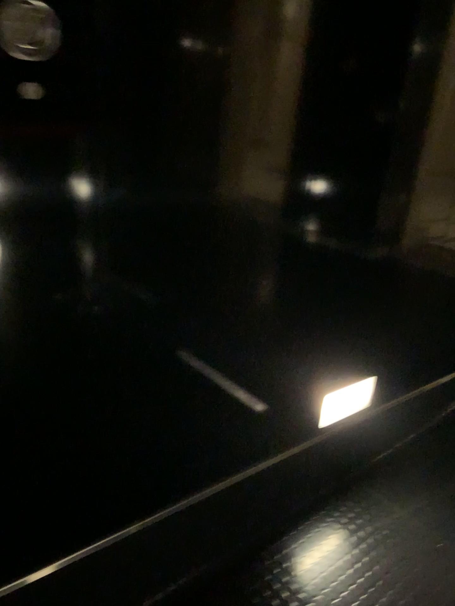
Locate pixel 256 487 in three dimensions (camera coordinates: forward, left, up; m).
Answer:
(1.44, -0.08, -0.55)

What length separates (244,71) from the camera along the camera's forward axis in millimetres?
932

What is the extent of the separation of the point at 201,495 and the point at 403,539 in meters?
0.67

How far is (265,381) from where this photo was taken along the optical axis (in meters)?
1.30

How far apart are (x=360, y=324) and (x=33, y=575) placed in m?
1.06

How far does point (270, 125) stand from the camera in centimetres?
100

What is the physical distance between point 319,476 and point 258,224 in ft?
3.21

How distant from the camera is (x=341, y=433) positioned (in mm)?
1691

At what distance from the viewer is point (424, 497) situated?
168cm

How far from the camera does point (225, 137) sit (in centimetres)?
95

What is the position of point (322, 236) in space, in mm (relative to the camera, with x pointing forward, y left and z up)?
(1251, -239, 149)

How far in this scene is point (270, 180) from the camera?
106 centimetres

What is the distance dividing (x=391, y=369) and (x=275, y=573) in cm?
78

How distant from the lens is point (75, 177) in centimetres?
78

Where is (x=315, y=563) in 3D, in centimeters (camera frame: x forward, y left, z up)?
(140, -25, -75)

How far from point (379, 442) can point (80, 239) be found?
149 centimetres

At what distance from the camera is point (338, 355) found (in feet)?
4.93
